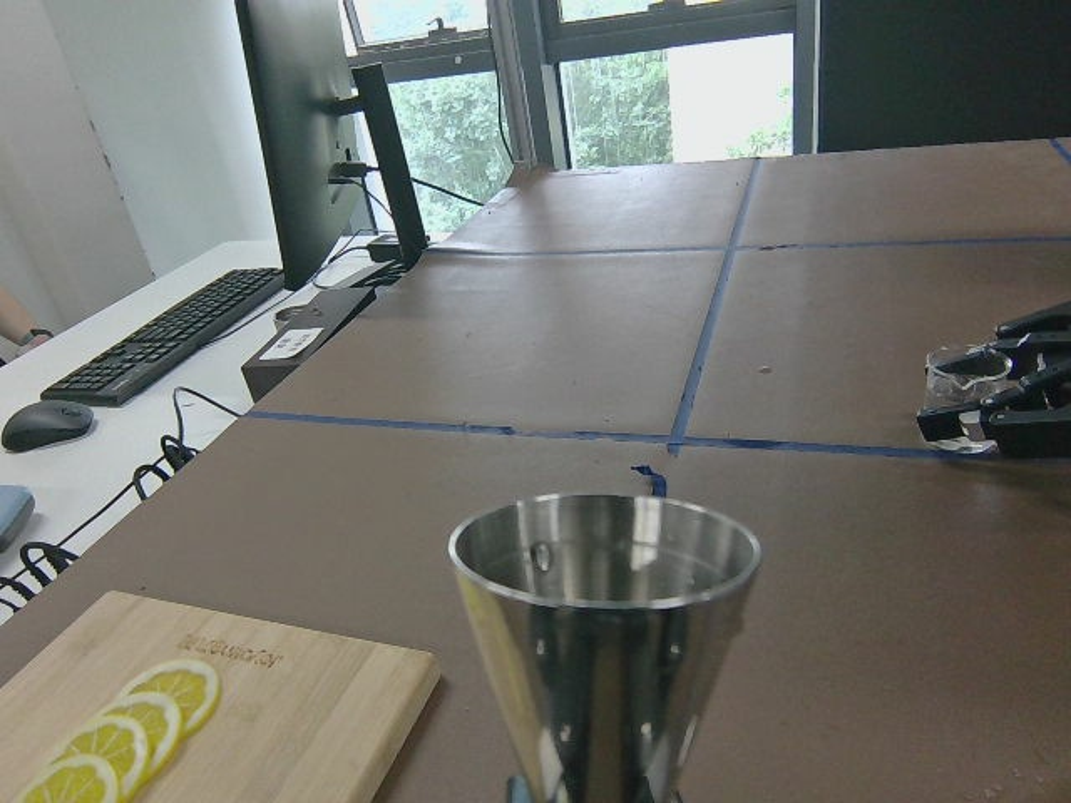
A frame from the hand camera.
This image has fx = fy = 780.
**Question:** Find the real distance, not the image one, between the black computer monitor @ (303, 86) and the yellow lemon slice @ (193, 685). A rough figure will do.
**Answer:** 726 millimetres

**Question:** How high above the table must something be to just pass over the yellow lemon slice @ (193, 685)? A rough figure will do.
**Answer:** 22 millimetres

